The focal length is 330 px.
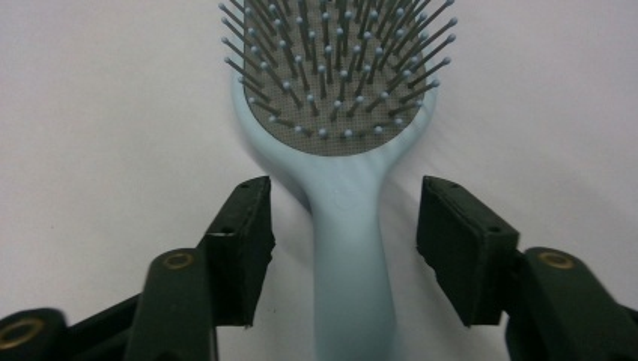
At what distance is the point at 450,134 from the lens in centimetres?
12.4

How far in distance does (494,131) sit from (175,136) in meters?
0.123

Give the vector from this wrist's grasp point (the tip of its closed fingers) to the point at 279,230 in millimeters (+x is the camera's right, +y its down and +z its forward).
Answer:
(-23, 12, 4)

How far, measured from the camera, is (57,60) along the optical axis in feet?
0.449

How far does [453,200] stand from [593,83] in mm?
101

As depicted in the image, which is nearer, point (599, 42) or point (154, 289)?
point (154, 289)

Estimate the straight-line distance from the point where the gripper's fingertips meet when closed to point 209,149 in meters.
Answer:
0.055

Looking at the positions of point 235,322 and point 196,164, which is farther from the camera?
point 196,164

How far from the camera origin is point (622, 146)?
121 mm

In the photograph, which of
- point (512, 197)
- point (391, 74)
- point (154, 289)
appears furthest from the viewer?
point (512, 197)

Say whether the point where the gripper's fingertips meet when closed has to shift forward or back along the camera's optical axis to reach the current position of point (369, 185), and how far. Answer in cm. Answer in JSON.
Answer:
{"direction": "back", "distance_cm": 2.2}

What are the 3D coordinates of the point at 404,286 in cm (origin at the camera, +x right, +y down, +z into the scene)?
(2.9, 3.6, 11.1)

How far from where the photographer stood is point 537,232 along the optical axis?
0.374 ft

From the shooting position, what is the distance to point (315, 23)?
0.315 ft

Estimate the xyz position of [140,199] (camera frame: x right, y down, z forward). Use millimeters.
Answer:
(-66, 7, 121)

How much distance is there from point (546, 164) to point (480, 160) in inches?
0.95

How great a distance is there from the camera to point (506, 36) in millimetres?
134

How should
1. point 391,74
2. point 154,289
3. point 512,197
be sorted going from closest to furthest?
point 154,289
point 391,74
point 512,197

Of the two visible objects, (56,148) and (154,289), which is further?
(56,148)

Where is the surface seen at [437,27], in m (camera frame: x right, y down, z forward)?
(0.050, -0.064, 0.136)

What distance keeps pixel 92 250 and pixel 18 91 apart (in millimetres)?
77

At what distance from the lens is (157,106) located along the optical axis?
0.130m

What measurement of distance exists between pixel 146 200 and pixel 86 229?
0.024 meters

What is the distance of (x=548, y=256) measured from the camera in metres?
0.062

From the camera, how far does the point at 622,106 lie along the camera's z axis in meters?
0.125

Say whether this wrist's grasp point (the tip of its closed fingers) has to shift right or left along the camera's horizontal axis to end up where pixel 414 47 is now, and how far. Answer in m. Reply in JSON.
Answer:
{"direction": "right", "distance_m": 0.019}

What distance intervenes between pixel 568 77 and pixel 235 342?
0.159m
